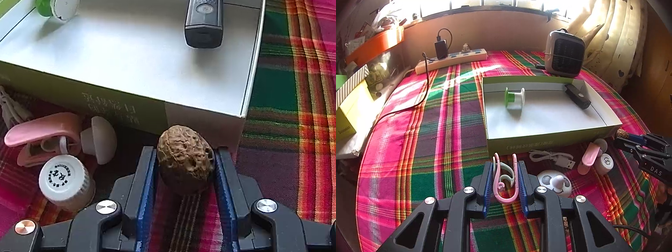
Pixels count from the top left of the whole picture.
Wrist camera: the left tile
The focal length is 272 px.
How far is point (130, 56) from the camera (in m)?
0.198
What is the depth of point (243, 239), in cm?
7.0
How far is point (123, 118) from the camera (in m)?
0.150
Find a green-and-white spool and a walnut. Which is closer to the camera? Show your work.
Green-and-white spool: pixel (58, 3), depth ≈ 21.9 cm
Walnut: pixel (185, 165), depth ≈ 10.4 cm
Compare the depths: 10.4 < 21.9
Closer: walnut
